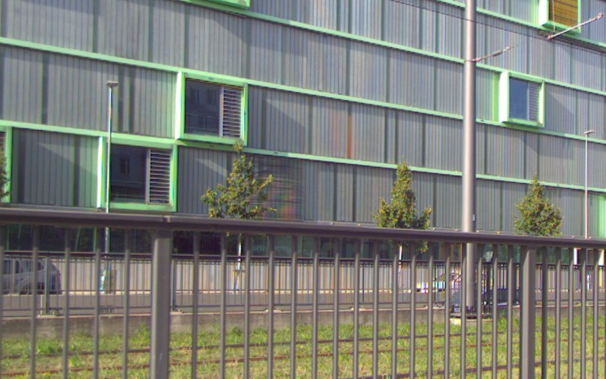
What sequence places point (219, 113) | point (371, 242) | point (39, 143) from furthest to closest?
point (219, 113) > point (39, 143) > point (371, 242)

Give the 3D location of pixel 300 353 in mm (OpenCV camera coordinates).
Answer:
(-23, 2024, 8410)

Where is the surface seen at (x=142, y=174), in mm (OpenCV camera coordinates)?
(-7873, -693, 33589)

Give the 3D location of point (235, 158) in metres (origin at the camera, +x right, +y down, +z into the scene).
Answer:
(-3.03, -1.31, 30.58)

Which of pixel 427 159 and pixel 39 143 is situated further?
pixel 427 159

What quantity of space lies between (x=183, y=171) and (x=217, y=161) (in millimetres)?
1996

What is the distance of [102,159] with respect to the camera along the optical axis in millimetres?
32562

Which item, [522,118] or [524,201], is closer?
[524,201]

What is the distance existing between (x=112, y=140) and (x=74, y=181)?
24.1 ft

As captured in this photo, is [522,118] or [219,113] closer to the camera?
[219,113]

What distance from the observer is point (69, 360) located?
822 cm

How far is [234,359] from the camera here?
26.6ft

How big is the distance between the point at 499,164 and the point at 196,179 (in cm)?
2166

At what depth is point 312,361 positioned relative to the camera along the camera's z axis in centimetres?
806

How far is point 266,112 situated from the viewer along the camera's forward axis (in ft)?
124

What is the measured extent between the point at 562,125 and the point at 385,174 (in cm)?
1658

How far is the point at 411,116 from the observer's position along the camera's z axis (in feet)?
139

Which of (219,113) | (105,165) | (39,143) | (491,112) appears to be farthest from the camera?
(491,112)

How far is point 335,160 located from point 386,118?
469cm

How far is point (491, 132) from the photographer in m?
45.5

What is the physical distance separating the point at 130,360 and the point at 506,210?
1608 inches

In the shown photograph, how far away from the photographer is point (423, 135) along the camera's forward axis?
140ft

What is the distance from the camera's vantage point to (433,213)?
42512 mm
